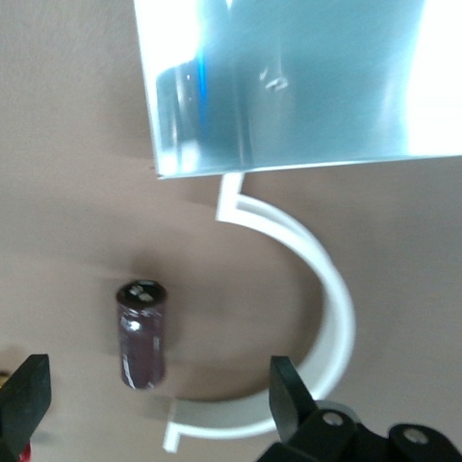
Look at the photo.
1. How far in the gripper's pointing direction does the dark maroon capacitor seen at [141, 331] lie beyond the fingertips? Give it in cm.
5.1
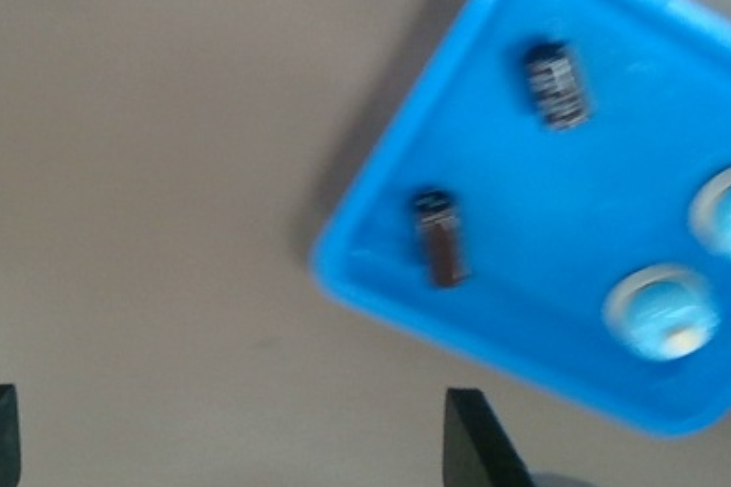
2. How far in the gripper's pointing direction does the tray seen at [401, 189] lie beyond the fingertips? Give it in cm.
31.7
